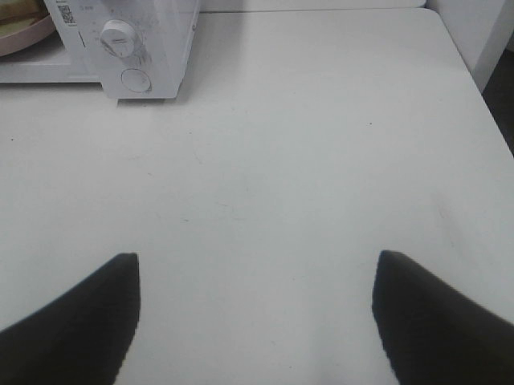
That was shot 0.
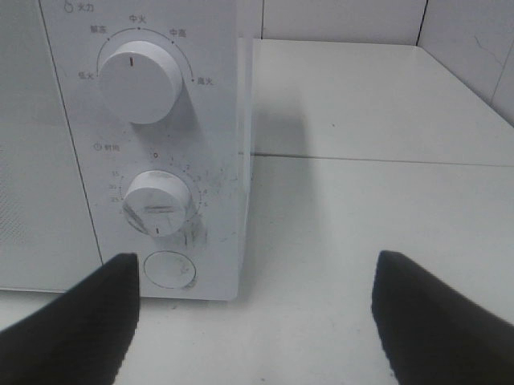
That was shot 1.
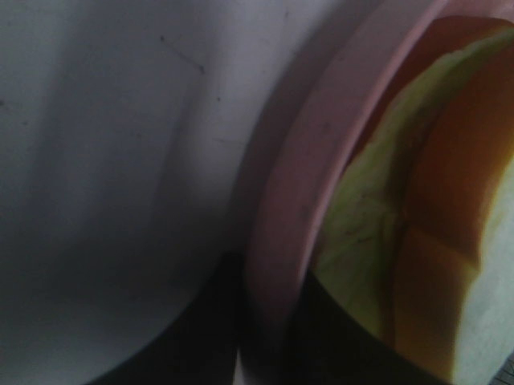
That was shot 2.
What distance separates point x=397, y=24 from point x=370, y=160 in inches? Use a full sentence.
Point x=397, y=24 and point x=370, y=160 sit about 1.3 inches from each other.

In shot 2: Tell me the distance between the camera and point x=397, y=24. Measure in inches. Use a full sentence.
As far as I can tell, point x=397, y=24 is 3.4 inches from the camera.

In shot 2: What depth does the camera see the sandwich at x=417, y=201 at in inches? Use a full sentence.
The sandwich at x=417, y=201 has a depth from the camera of 4.0 inches.

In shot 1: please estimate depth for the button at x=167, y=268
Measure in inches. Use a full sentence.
Measured from the camera, the button at x=167, y=268 is 10.8 inches away.

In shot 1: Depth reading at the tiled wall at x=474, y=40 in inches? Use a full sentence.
Looking through the camera, the tiled wall at x=474, y=40 is about 29.3 inches away.

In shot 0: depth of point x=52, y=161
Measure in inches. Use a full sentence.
The distance from the camera to point x=52, y=161 comes out to 19.1 inches.

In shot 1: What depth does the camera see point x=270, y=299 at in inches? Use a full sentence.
From where the picture was taken, point x=270, y=299 is about 12.5 inches away.

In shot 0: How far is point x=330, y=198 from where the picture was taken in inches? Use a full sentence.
The z-distance from the camera to point x=330, y=198 is 17.0 inches.

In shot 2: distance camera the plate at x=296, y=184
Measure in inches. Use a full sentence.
The camera is separated from the plate at x=296, y=184 by 3.3 inches.

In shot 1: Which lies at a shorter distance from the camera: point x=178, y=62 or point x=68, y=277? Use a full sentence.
Of point x=68, y=277 and point x=178, y=62, the one nearer the lens is point x=178, y=62.

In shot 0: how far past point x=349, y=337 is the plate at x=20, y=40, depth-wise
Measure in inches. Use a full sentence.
The depth of the plate at x=20, y=40 minus the depth of point x=349, y=337 comes out to 7.2 inches.

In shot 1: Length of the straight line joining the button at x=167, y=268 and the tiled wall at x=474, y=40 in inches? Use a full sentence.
The tiled wall at x=474, y=40 lies at a distance from the button at x=167, y=268 of about 28.7 inches.

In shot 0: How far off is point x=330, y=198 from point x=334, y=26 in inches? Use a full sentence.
The Euclidean distance from point x=334, y=26 to point x=330, y=198 measures 13.5 inches.

